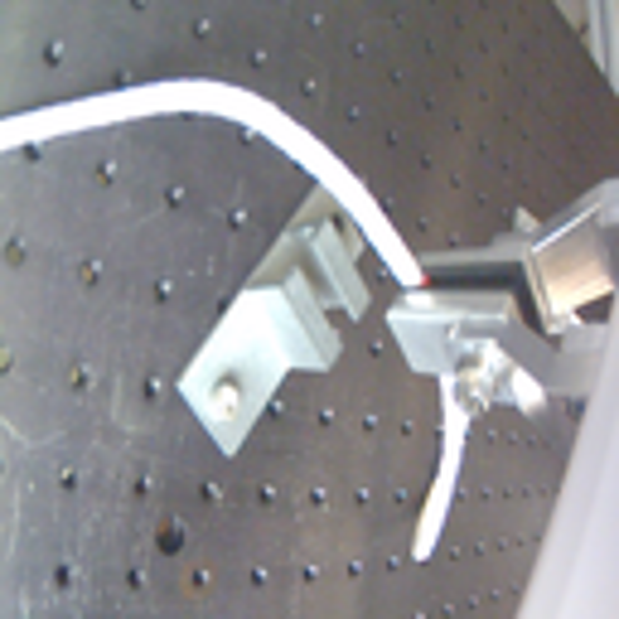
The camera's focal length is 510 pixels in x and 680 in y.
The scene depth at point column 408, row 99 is 25 cm.
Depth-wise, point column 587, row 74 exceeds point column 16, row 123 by 25 cm.
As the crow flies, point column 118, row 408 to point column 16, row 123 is 8 cm.
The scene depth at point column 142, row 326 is 17 cm.
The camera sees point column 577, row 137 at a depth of 37 cm.
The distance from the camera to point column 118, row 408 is 16 cm.
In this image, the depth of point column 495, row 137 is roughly 29 cm.
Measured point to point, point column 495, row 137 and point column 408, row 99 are 8 cm apart.
